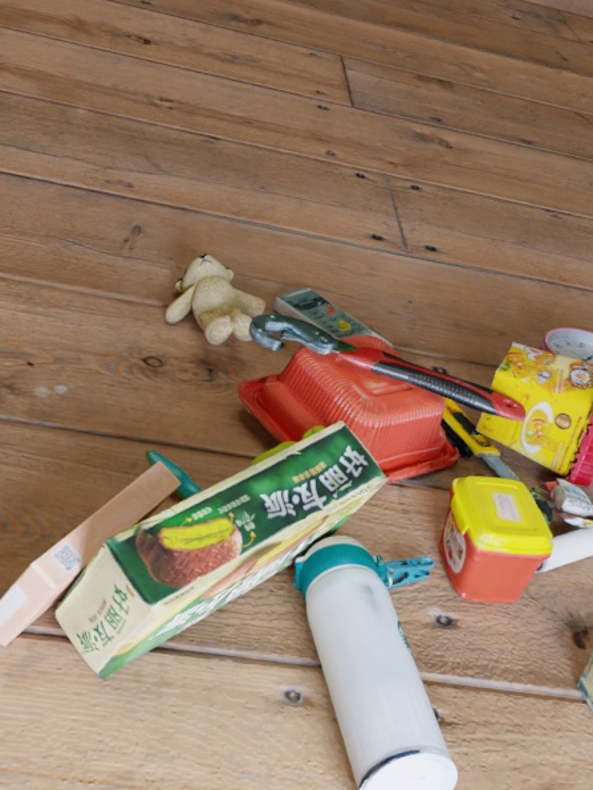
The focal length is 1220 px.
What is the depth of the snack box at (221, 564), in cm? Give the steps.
Opposite edges: (64, 633), (368, 451)
Actual span ~ 25.8 cm
Span in pixels = sqrt((368 - 64)**2 + (633 - 451)**2) = 354 px
Depth = focal length * actual span / span in pixels = 1220 * 25.8 / 354 = 88.9 cm
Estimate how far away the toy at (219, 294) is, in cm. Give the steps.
Opposite edges: (184, 272), (264, 312)
Actual span ~ 9.1 cm
Span in pixels = sqrt((264 - 184)**2 + (312 - 272)**2) = 89 px
Depth = focal length * actual span / span in pixels = 1220 * 9.1 / 89 = 124.7 cm
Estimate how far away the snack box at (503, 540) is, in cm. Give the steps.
Opposite edges: (496, 477), (496, 604)
Actual span ~ 10.7 cm
Span in pixels = 604 - 477 = 127 px
Depth = focal length * actual span / span in pixels = 1220 * 10.7 / 127 = 102.8 cm
